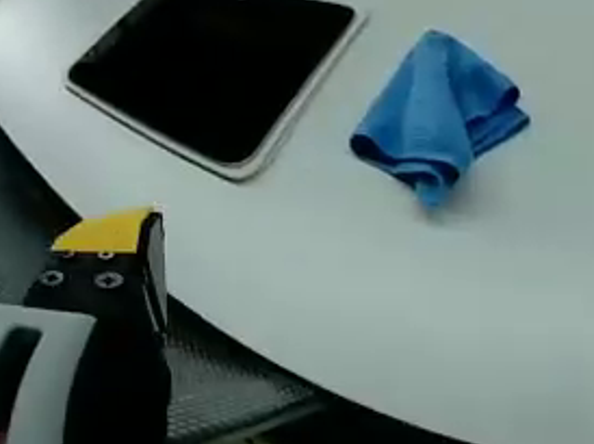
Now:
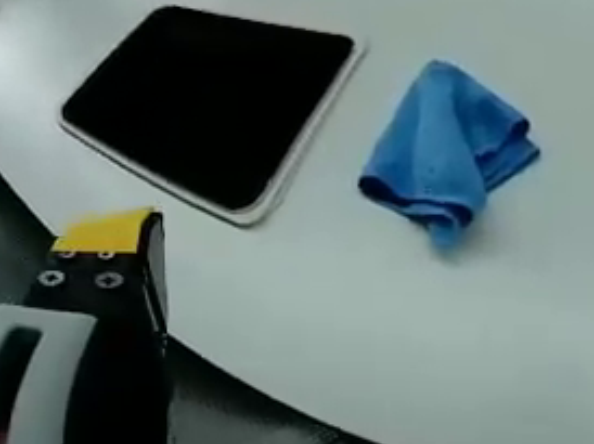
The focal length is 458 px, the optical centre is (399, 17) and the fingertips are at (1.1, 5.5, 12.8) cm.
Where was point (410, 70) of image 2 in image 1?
[408, 39]
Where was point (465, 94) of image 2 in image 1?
[459, 62]
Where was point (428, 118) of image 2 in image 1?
[421, 83]
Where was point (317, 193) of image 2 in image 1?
[310, 151]
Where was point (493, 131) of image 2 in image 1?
[484, 98]
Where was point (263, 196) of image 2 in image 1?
[257, 152]
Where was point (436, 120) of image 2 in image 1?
[429, 85]
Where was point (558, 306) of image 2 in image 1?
[543, 272]
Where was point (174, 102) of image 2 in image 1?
[177, 65]
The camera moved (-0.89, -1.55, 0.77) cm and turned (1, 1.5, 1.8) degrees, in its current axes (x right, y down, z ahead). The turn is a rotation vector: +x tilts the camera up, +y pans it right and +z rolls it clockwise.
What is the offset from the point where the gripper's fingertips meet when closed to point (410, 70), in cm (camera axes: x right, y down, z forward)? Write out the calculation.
Match in image 1: (408, 39)
Lens distortion: small
Without the rotation = (408, 39) rotated by (-1, -1.5, -1.8) degrees = (397, 47)
Shift in y = 47 − 70 = -23 px
Pixels from centre = 47 − 17 = 30 px
Depth = (focal length × move down − pixels from centre × move ahead) ÷ shift = (458 × (-1.55) − 30 × 0.77) ÷ (-23) = (-709.9 − 23.1) ÷ (-23) = -733 ÷ (-23) = 31.9 cm
Right of the camera = (x − centre x) × depth ÷ focal length = (410 − 399) × 31.9 ÷ 458 = 0.8 cm
Down from the camera = (y − centre y) × depth ÷ focal length = (70 − 17) × 31.9 ÷ 458 = 3.7 cm
Offset = (right, down, depth) − fingertips = (0.8, 3.7, 31.9) − (1.1, 5.5, 12.8) = (-0.3, -1.8, 19.1) cm
Is that point where the fingertips would close? no
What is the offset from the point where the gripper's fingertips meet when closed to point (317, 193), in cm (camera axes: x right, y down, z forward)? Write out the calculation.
Match in image 1: (310, 151)
Lens distortion: too large to triangulate
Estimated depth ≈ 23.9 cm
Right of the camera ≈ -4.6 cm
Down from the camera ≈ 9.8 cm
Offset = (right, down, depth) − fingertips = (-4.6, 9.8, 23.9) − (1.1, 5.5, 12.8) = (-5.7, 4.3, 11.1) cm
Is that point where the fingertips would close? no
